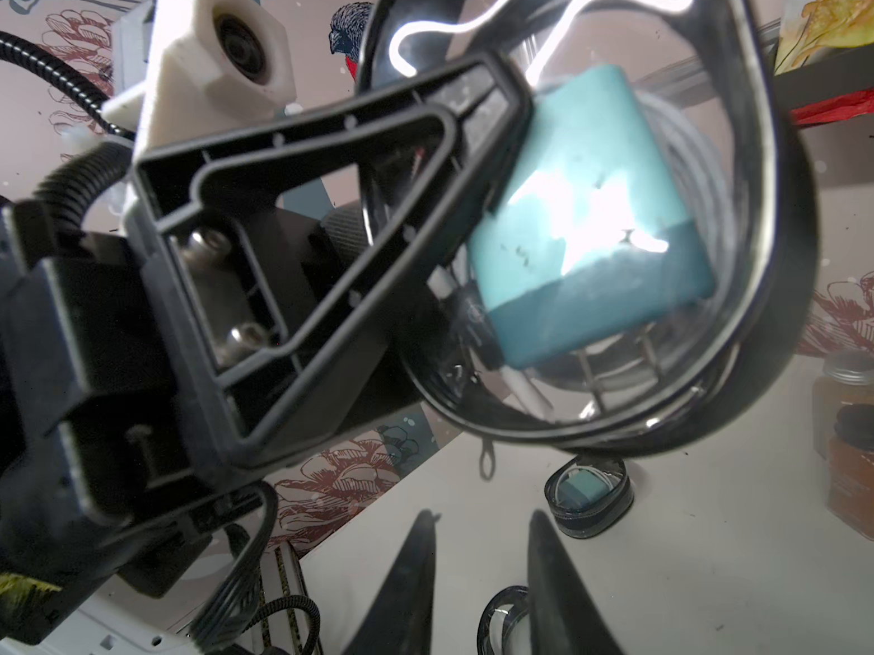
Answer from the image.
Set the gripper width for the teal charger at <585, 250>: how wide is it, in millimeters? 39 mm
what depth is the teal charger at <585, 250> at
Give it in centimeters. 7 cm
